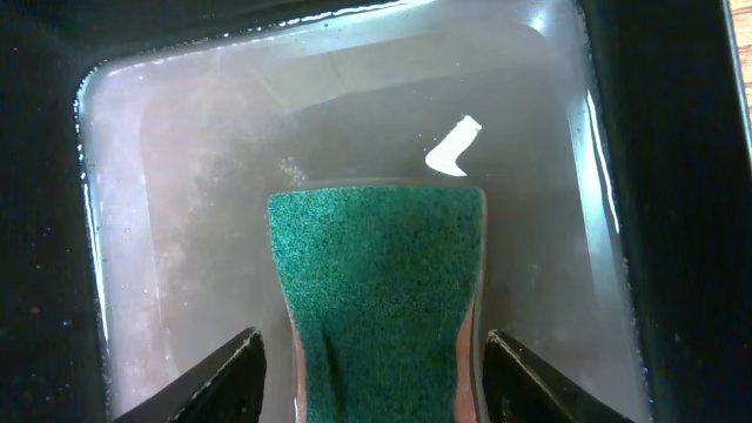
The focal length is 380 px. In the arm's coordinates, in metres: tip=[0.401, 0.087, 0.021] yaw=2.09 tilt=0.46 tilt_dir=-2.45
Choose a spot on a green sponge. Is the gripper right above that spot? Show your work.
Green sponge: at (377, 246)
Spot straight below the gripper: (371, 349)
Gap right in the image ≈ 0.002 m
Gap up in the image ≈ 0.026 m
Image right, in the arm's axes = (cos(yaw), sin(yaw)) = (cos(2.09), sin(2.09)) = (-0.496, 0.868)
Image up, in the arm's axes = (-sin(yaw), cos(yaw)) = (-0.868, -0.496)
Move = gap right · image right + gap up · image up = 0.002 · (-0.496, 0.868) + 0.026 · (-0.868, -0.496) = (-0.024, -0.011) m
New position = tip + move = (0.401, 0.087) + (-0.024, -0.011) = (0.377, 0.076) m
Length of the move = √((-0.024)² + (-0.011)²) = 0.026 m
Lined up (within 0.02 m)? 0.026 ≥ 0.02, so no
